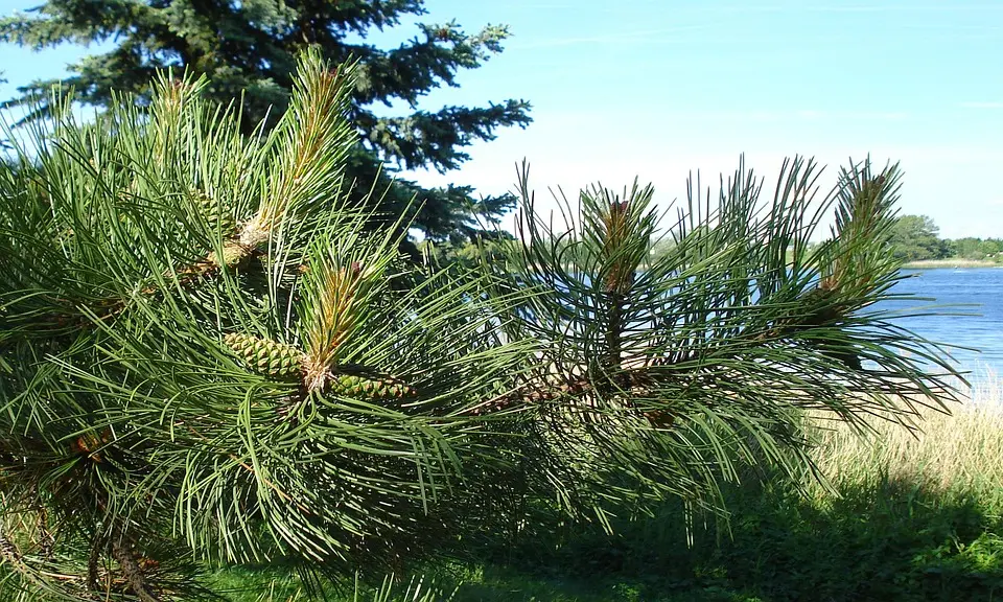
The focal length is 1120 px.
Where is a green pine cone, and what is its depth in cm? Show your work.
Location: (369, 387)
Endpoints: (329, 384), (414, 391)
Span in pixels = sqrt((414 - 329)**2 + (391 - 384)**2) = 85 px
Real span ~ 5.7 cm
Distance = focal length * real span / span in pixels = 1120 * 5.7 / 85 = 75.1 cm
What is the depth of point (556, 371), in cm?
95.9
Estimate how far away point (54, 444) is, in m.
0.910
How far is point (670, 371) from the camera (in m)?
0.924
